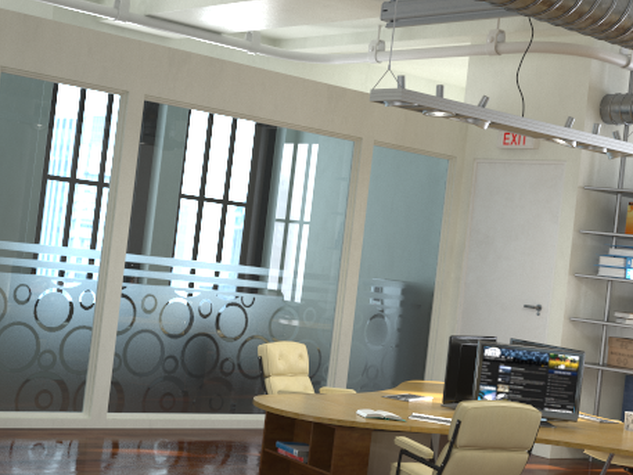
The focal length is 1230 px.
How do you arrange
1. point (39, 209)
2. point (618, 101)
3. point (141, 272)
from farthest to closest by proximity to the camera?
1. point (618, 101)
2. point (141, 272)
3. point (39, 209)

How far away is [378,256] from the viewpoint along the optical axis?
43.5 ft

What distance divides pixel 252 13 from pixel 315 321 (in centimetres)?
322

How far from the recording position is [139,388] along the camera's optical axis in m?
11.3

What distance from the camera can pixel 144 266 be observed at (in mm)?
11221

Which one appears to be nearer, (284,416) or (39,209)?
(284,416)

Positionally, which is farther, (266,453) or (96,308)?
(96,308)

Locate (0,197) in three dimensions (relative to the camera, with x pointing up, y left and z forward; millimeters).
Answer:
(338, 2672, 10173)

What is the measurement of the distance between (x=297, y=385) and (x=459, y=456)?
9.60 feet

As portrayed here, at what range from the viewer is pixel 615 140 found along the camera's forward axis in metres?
10.1

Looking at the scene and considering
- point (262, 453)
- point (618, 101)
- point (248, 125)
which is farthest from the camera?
point (618, 101)

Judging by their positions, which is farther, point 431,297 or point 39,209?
point 431,297

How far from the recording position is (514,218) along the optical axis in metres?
13.4

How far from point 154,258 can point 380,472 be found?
148 inches

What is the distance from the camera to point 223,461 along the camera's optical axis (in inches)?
396

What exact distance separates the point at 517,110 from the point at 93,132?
4.96 meters

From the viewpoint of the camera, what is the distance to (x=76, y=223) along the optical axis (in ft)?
35.1

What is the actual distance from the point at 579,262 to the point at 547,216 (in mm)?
576

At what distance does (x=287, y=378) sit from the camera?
10.2 m

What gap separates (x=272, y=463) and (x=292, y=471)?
0.55 ft

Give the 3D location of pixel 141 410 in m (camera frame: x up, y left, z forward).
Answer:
(-1.60, 1.62, 11.31)

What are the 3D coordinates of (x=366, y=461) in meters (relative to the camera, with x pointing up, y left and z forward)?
(-1.47, -0.31, 8.15)

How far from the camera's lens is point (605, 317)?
1293 cm
